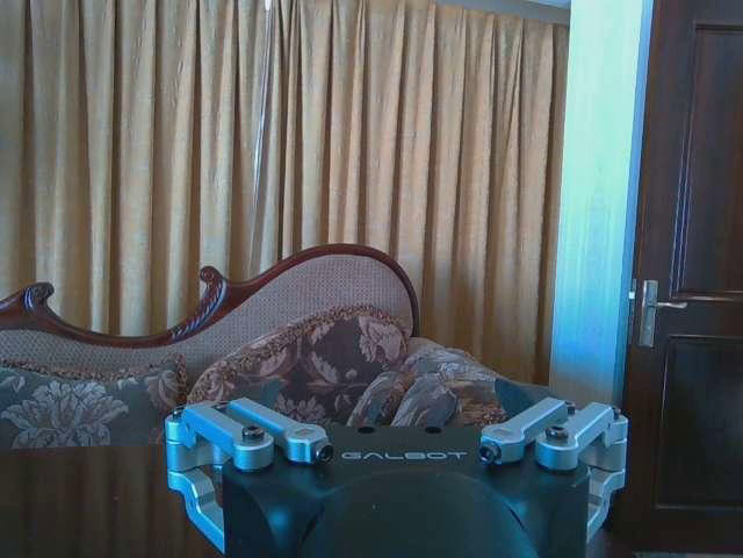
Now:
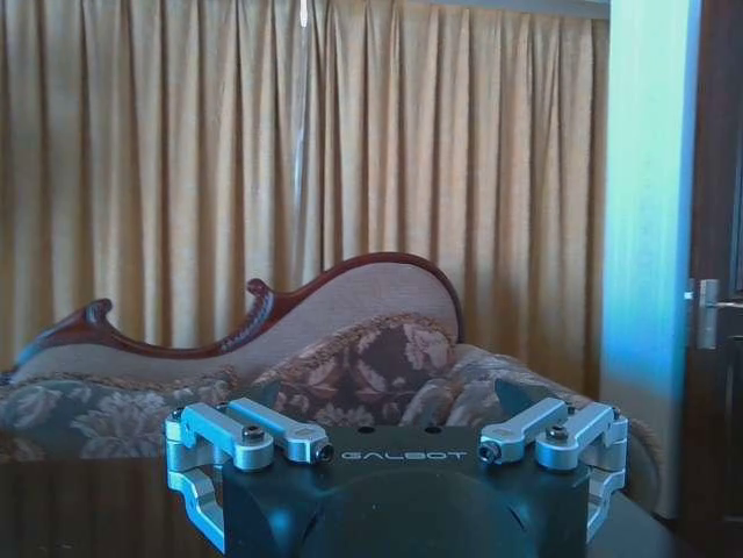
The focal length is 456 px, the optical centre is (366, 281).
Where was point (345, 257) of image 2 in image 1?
[303, 247]
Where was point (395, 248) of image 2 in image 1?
[354, 240]
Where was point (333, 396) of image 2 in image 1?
[284, 387]
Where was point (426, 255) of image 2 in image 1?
[385, 248]
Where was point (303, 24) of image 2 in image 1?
[267, 8]
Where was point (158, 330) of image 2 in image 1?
[104, 318]
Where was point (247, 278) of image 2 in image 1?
[201, 266]
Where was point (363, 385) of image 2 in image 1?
[315, 376]
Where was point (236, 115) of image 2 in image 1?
[194, 97]
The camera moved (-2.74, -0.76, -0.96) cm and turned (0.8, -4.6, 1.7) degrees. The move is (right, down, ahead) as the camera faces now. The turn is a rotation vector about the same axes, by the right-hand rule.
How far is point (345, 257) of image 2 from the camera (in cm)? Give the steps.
Same point in image 1: (303, 247)
Lens distortion: small
Without the rotation = (303, 247) rotated by (-0.8, 4.6, -1.7) degrees = (339, 255)
Shift in x = 339 - 345 = -6 px, too small to triangulate
Estimated depth ≈ 232.0 cm
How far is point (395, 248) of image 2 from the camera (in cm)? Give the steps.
Same point in image 1: (354, 240)
Lens distortion: small
Without the rotation = (354, 240) rotated by (-0.8, 4.6, -1.7) degrees = (390, 246)
Shift in x = 390 - 395 = -5 px, too small to triangulate
Estimated depth ≈ 234.4 cm
